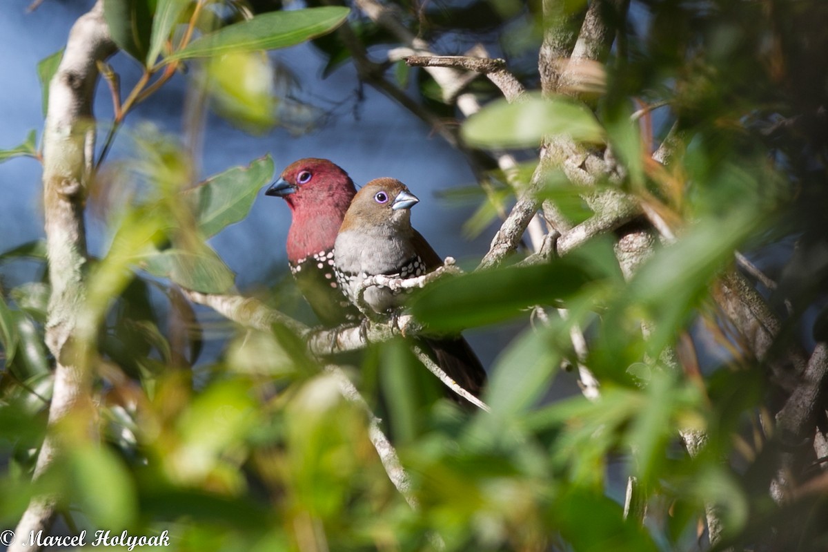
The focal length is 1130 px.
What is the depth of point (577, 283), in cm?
36.8
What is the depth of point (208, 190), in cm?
62.3
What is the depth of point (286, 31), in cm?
56.0
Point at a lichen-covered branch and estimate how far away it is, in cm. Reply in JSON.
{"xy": [376, 438], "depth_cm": 53.0}
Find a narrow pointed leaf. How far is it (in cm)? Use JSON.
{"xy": [496, 294], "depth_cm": 36.5}
